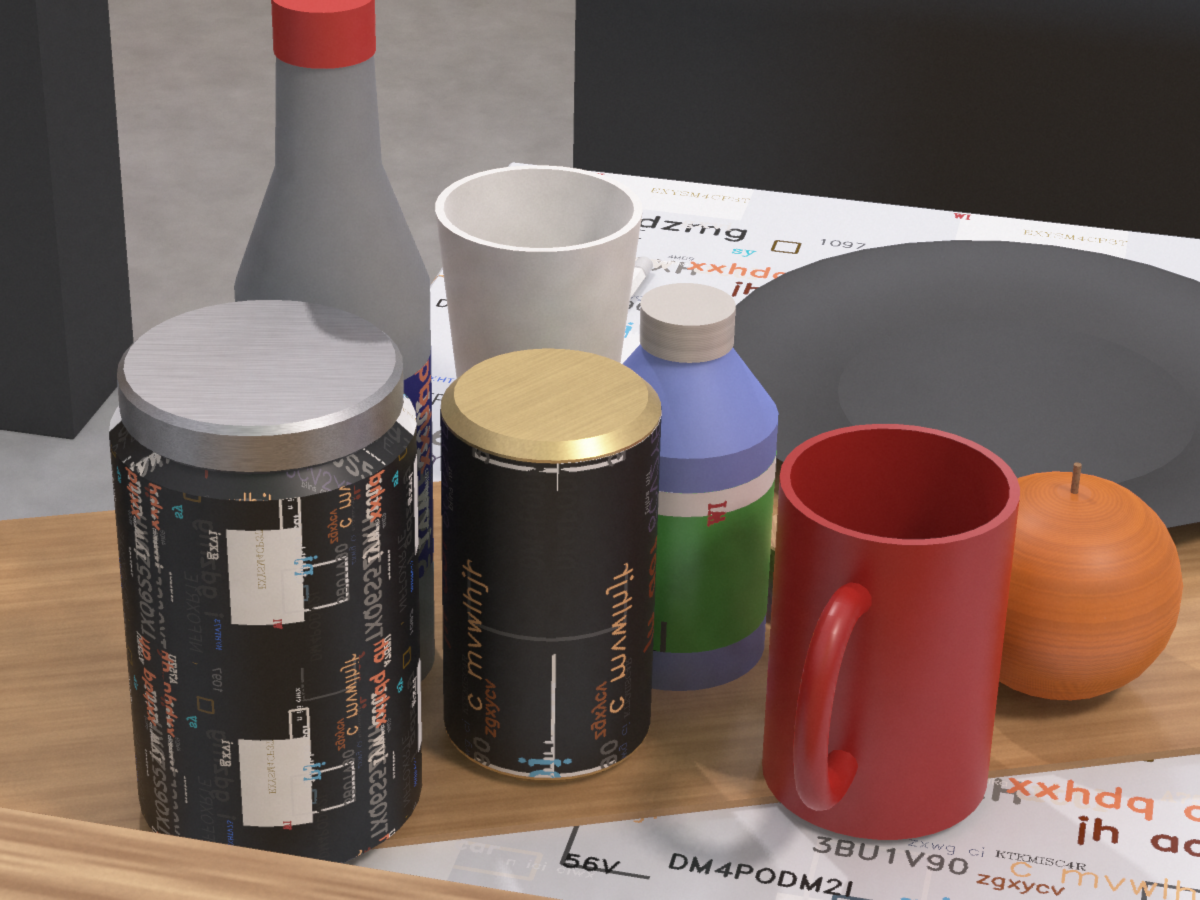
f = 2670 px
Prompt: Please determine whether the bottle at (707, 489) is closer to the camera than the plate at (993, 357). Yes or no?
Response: Yes.

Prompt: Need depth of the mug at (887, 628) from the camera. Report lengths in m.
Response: 0.771

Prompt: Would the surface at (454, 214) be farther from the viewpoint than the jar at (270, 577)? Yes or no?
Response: Yes.

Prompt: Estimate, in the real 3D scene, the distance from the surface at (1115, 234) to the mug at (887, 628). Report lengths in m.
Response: 0.475

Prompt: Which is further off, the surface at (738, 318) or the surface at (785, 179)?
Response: surface at (785, 179)

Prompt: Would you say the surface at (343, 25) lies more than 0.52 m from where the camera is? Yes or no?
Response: Yes.

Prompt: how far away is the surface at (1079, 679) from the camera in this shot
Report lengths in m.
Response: 0.845

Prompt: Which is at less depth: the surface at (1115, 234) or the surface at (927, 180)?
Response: surface at (1115, 234)

